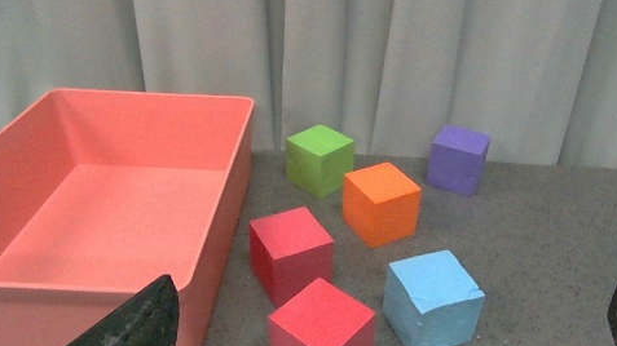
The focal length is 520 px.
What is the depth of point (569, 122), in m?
0.720
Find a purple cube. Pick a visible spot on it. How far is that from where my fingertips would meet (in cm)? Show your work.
Where the fingertips would meet: pixel (394, 294), depth ≈ 10.2 cm
Purple cube: pixel (459, 149), depth ≈ 62.8 cm
Ahead = object depth - fingertip depth = 62.8 - 10.2 = 52.6 cm
Right of the fingertips ≈ 13.3 cm
Down from the fingertips ≈ -8.2 cm
Total distance = √(ahead² + right² + down²) = √(52.6² + 13.3² + (-8.2)²) = 54.9 cm
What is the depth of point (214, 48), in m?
0.646
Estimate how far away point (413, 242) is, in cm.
56.9
